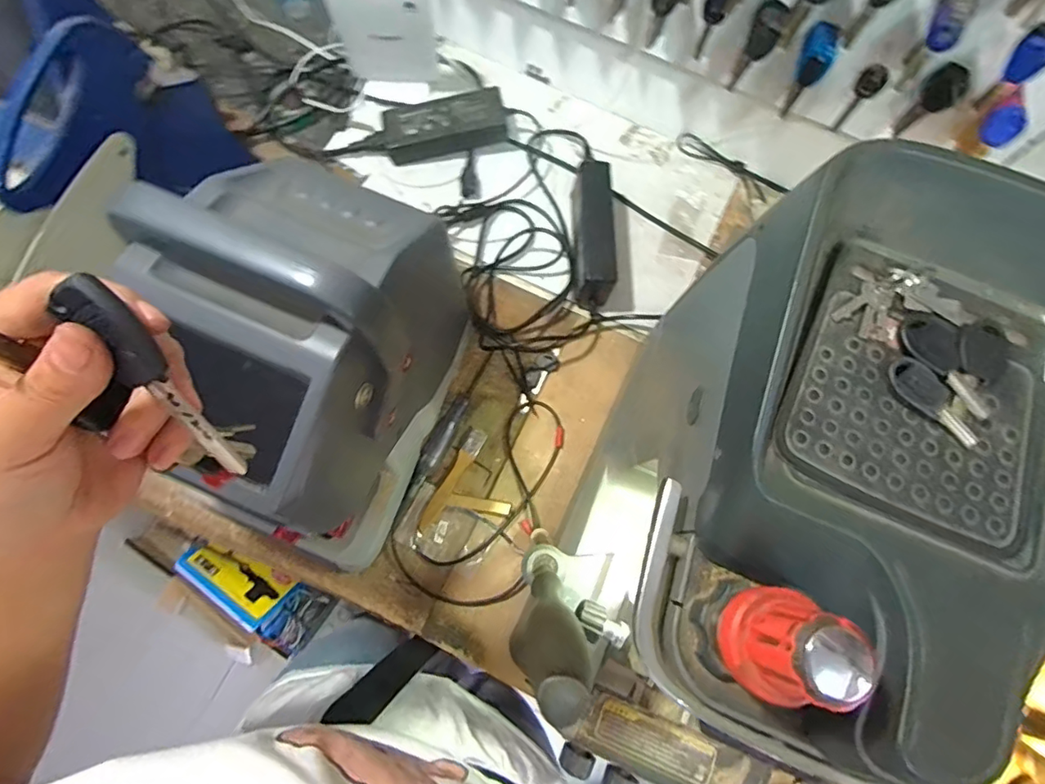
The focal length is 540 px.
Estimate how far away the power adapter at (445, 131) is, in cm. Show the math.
Edge pixels: (382, 141), (507, 113)
Real size ≈ 17.5 cm
Size in pixels = √((507 - 382)² + (141 - 113)²) = 128 px
Depth = focal length · real size / size in pixels = 540 · 17.5 / 128 = 73.8 cm
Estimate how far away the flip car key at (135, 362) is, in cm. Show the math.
Edge pixels: (61, 280), (246, 473)
Real size ≈ 9.1 cm
Size in pixels = √((246 - 61)² + (473 - 280)²) = 267 px
Depth = focal length · real size / size in pixels = 540 · 9.1 / 267 = 18.4 cm
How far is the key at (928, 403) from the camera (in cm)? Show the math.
Edge pixels: (888, 371), (978, 439)
Real size ≈ 5.5 cm
Size in pixels = √((978 - 888)² + (439 - 371)²) = 113 px
Depth = focal length · real size / size in pixels = 540 · 5.5 / 113 = 26.3 cm
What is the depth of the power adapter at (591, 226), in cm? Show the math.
Edge pixels: (592, 159), (596, 311)
Real size ≈ 19.5 cm
Size in pixels = √((596 - 592)² + (311 - 159)²) = 152 px
Depth = focal length · real size / size in pixels = 540 · 19.5 / 152 = 69.3 cm
